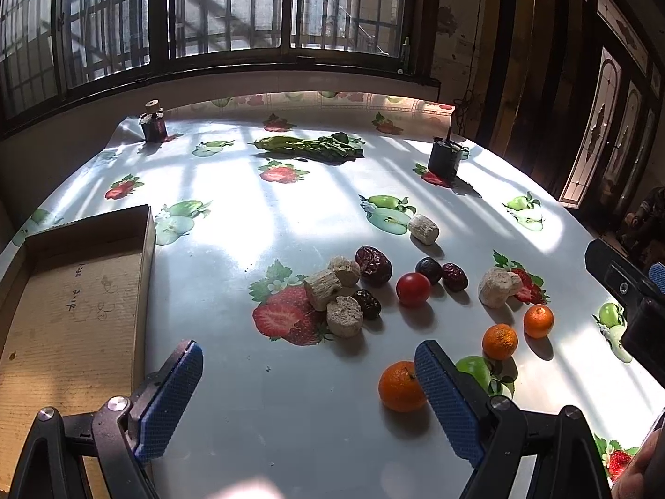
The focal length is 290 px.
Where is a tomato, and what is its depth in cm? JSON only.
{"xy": [413, 287], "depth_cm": 23.0}
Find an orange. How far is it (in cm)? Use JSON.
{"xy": [400, 391], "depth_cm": 15.9}
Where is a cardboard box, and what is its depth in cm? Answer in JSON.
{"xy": [90, 277], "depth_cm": 24.0}
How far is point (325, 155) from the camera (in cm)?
46.2
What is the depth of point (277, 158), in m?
0.464
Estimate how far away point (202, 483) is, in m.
0.128
